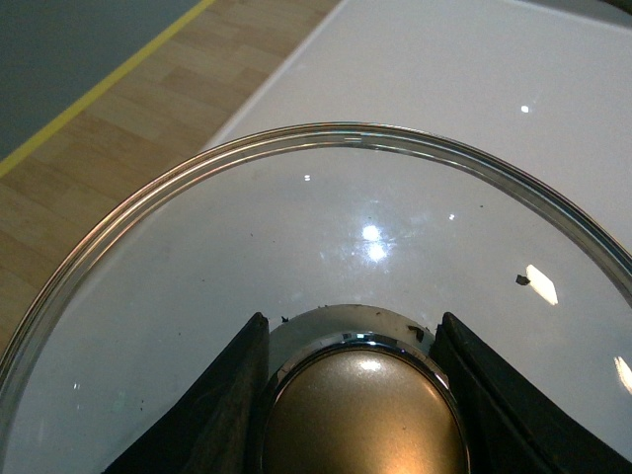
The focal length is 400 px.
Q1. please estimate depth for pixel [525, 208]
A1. Close to 164 mm.

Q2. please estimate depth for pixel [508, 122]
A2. Close to 357 mm.

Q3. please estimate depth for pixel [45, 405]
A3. Close to 140 mm.

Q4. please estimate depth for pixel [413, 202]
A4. Close to 184 mm.

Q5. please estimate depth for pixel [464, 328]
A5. Close to 93 mm.

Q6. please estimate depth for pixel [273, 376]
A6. Close to 81 mm.

